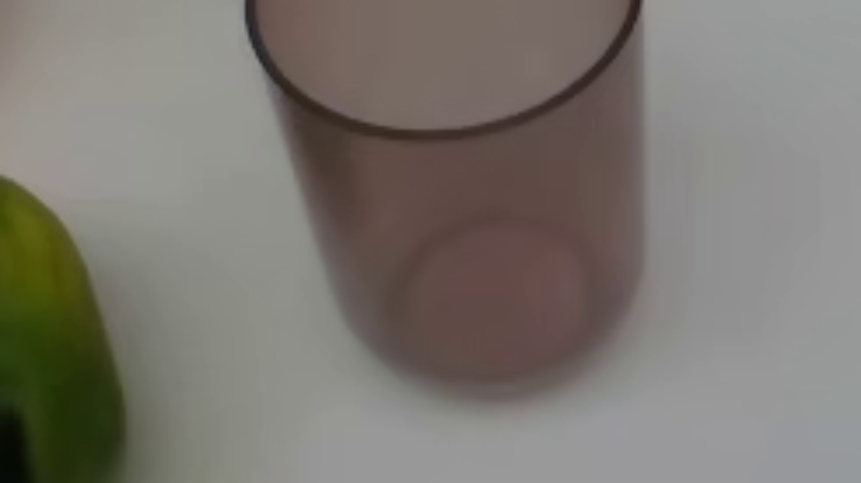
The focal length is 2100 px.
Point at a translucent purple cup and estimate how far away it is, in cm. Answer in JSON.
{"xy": [442, 5], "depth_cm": 40.8}
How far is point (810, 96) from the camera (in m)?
0.48
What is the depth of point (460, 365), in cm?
41.1
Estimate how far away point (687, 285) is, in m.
0.44
